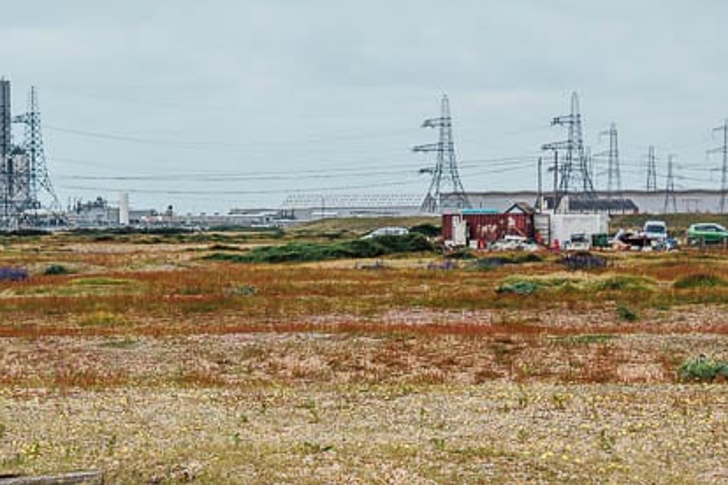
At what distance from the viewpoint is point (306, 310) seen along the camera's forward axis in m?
52.3

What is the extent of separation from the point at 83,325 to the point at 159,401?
65.8ft

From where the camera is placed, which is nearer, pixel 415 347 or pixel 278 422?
pixel 278 422

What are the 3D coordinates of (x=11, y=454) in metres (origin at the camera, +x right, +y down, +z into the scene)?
(-5.91, 3.57, 20.38)

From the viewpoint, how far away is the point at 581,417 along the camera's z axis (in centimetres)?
2470

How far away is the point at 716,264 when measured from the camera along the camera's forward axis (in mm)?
80257

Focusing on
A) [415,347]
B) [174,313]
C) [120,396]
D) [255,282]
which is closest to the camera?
[120,396]

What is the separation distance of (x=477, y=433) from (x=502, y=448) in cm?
165

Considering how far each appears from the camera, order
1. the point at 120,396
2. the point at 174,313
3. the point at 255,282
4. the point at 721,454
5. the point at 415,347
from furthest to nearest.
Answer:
the point at 255,282 → the point at 174,313 → the point at 415,347 → the point at 120,396 → the point at 721,454

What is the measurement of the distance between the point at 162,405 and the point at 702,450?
10849 mm

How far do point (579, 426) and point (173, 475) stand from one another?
8407 mm

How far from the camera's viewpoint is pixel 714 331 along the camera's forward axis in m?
42.5

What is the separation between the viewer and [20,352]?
3686 cm

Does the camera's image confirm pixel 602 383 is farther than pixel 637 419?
Yes

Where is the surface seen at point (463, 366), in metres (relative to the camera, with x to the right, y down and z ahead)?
(2.58, 3.28, 33.70)

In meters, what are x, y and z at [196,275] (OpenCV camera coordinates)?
(-10.15, 2.00, 73.83)

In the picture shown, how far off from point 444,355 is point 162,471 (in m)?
17.6

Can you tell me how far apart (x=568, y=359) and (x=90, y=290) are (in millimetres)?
33250

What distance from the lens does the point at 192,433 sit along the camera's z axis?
22452 millimetres

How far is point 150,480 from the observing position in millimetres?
18468

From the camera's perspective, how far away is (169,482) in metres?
18.3

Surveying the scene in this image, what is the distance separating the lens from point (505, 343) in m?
38.9

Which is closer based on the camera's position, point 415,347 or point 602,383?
point 602,383
